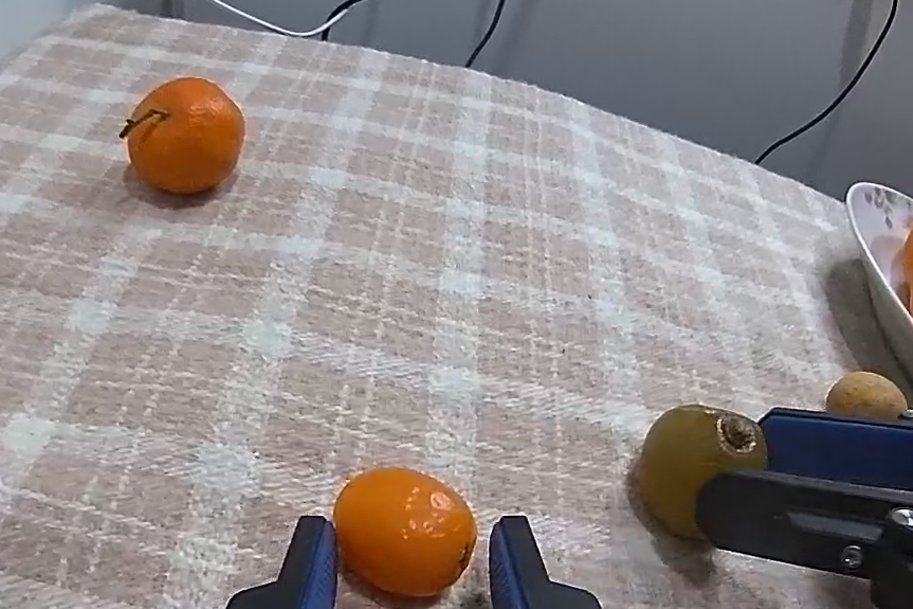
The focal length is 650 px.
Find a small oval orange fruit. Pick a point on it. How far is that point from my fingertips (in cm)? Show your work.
Where the fingertips would meet: pixel (413, 539), depth ~ 13.1 cm
Small oval orange fruit: pixel (405, 532), depth ~ 11.6 cm
Forward = object depth - fingertip depth = 11.6 - 13.1 = -1.5 cm
Right of the fingertips ~ -0.1 cm
Down from the fingertips ~ -0.5 cm
Straight-line distance = sqrt(forward**2 + right**2 + down**2) = sqrt((-1.5)**2 + (-0.1)**2 + (-0.5)**2) = 1.6 cm
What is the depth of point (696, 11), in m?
0.39
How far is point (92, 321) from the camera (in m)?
0.15
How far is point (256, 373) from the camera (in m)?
0.15
